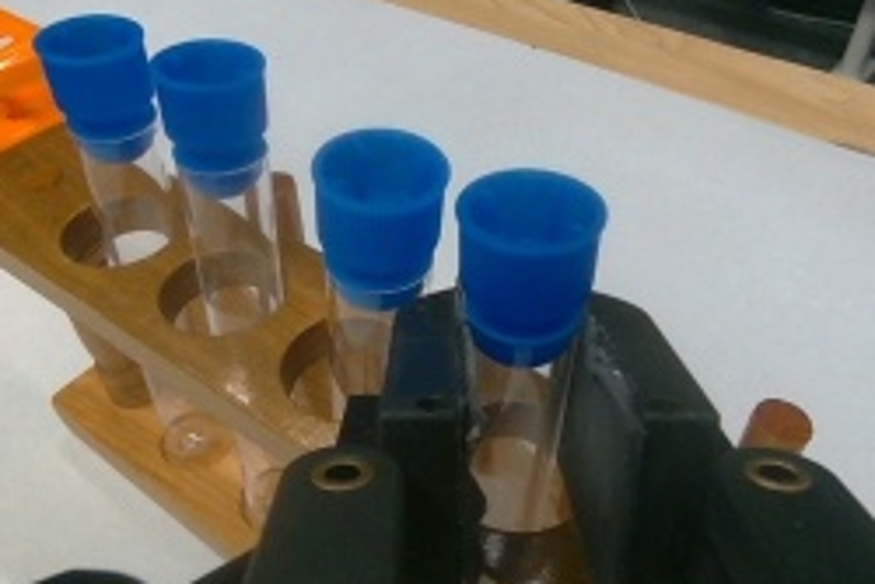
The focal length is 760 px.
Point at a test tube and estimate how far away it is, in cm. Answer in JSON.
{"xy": [211, 68], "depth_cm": 11.1}
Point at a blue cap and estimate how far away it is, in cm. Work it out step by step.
Position in the image: (530, 215)
Opposite edges: (530, 173), (530, 365)
Size in pixels = 365 - 173 = 192 px
Physical size ≈ 1.9 cm
Distance from the camera = focal length × physical size / size in pixels = 760 × 1.9 / 192 = 7.5 cm
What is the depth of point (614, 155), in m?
0.31
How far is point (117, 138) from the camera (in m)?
0.12
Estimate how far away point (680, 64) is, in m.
0.40
